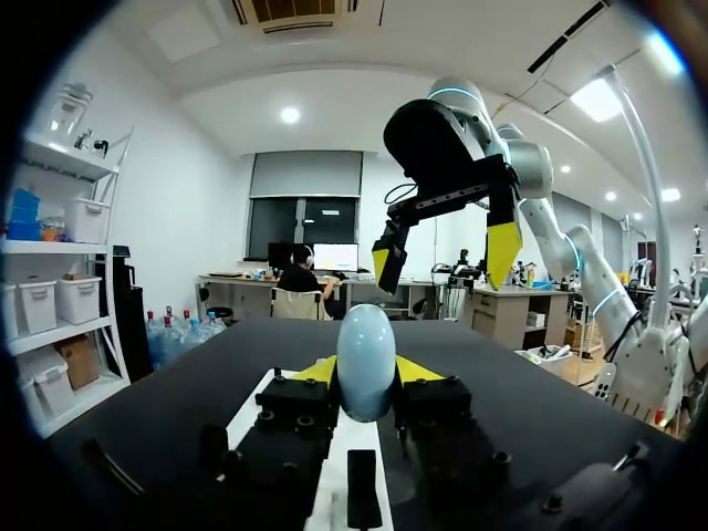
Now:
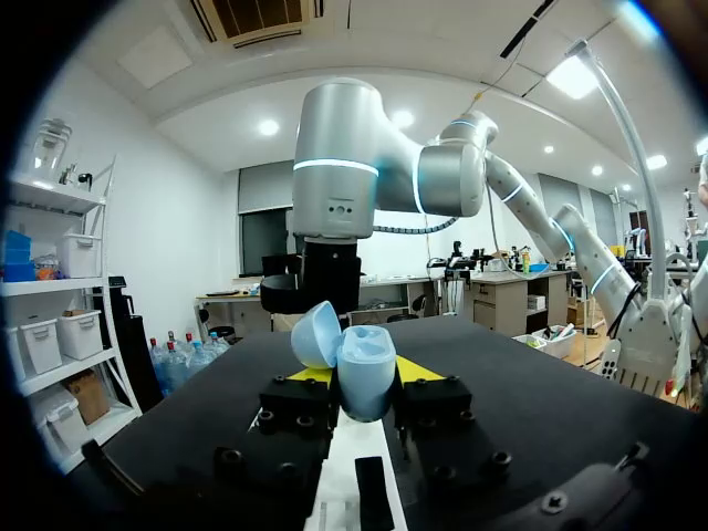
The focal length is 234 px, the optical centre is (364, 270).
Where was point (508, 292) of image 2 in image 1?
[509, 306]
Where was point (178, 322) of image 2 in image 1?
[177, 298]
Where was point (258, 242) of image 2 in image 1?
[266, 228]
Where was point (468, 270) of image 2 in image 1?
[472, 279]
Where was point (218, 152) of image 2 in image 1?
[236, 134]
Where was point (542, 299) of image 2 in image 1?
[542, 317]
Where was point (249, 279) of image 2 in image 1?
[253, 263]
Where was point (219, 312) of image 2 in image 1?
[220, 293]
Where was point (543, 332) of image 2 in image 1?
[539, 350]
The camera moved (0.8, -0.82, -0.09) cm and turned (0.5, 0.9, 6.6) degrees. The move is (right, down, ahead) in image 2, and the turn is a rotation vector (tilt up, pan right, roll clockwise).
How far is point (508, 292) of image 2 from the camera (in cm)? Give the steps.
Same point in image 1: (509, 306)
Lens distortion: too large to triangulate
Estimated depth: about 160.4 cm
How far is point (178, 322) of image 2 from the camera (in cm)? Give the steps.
Same point in image 1: (177, 298)
Lens distortion: too large to triangulate
Estimated depth: about 175.2 cm
